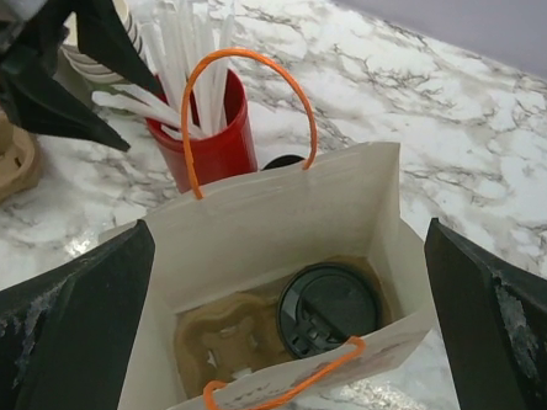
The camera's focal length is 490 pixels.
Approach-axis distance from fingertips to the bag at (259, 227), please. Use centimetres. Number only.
13.2
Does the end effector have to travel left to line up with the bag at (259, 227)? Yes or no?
Yes.
